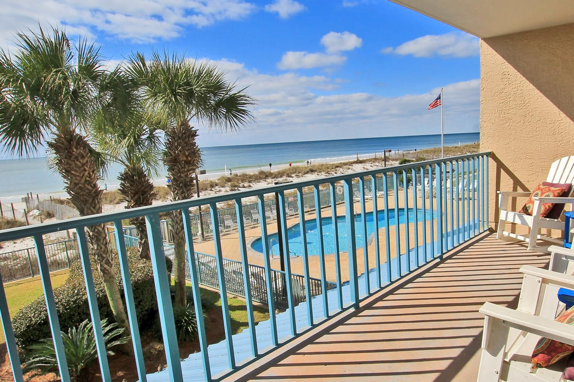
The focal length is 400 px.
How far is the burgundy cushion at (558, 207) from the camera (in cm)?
413.3
